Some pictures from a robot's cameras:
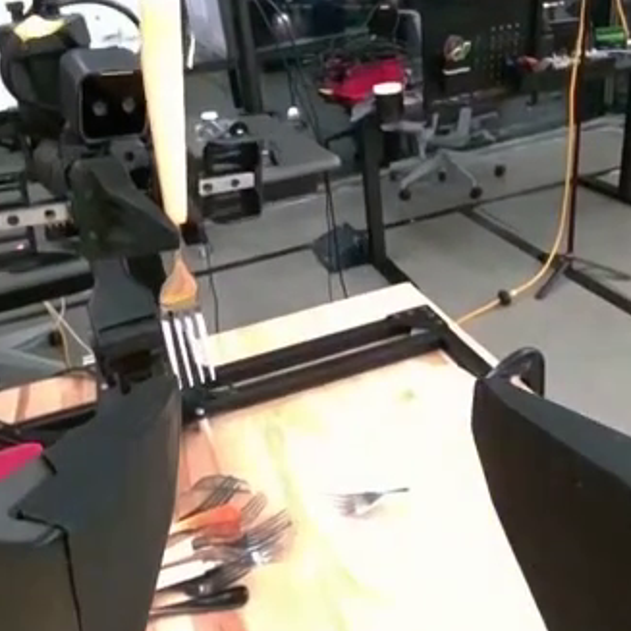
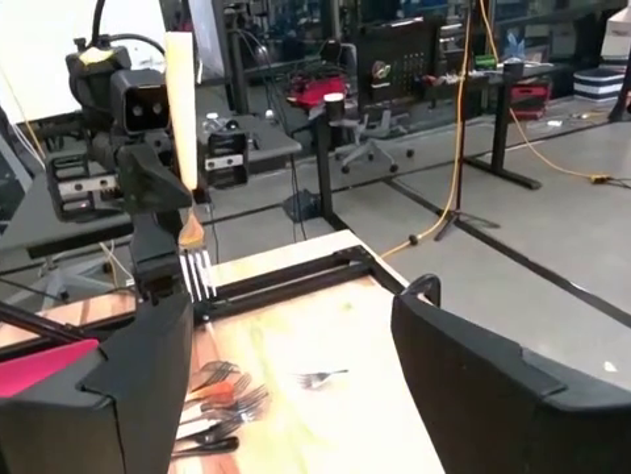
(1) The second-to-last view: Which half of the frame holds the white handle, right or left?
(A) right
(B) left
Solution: B
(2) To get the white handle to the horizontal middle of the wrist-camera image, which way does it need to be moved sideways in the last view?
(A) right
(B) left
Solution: A
